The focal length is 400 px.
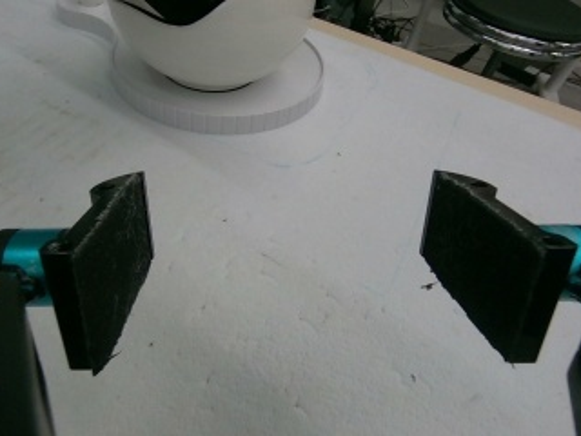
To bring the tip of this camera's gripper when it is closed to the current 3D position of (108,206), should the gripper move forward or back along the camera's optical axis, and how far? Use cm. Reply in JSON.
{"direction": "back", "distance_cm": 2.5}

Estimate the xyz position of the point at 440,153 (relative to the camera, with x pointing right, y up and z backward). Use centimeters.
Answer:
(10.6, 4.6, -29.1)

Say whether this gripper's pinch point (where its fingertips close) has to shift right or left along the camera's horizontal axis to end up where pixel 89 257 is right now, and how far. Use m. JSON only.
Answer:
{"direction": "left", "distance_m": 0.039}

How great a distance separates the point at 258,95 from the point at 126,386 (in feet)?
0.675

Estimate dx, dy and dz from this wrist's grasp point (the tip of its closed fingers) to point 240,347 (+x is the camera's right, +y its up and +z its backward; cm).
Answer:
(-2.1, -4.8, -5.8)

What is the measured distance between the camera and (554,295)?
8.2 cm

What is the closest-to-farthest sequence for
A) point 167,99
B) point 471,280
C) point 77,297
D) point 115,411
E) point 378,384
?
point 77,297 → point 471,280 → point 115,411 → point 378,384 → point 167,99

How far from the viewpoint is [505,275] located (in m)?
0.089

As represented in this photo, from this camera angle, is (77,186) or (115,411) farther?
(77,186)

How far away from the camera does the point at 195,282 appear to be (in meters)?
0.188

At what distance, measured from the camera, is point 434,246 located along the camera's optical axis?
0.383ft

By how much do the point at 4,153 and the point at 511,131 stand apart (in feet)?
1.185

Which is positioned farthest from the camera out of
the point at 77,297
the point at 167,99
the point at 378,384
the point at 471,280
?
the point at 167,99

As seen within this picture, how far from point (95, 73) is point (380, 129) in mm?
220

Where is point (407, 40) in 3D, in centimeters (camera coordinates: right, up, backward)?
(47.4, 72.3, -165.3)

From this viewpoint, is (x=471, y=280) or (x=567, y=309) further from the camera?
(x=567, y=309)

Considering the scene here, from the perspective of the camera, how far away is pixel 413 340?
0.620ft

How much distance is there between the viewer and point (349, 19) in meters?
1.552

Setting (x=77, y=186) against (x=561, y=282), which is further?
(x=77, y=186)

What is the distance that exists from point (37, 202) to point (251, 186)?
4.71 inches

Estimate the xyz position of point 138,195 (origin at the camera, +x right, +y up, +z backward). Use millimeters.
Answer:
(-43, 6, -107)

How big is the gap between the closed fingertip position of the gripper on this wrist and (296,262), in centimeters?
9.5

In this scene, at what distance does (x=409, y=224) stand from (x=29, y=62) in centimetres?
30.1

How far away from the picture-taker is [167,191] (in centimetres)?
22.3

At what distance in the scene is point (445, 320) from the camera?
0.200 m

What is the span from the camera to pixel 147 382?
155 millimetres

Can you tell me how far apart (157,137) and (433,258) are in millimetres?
198
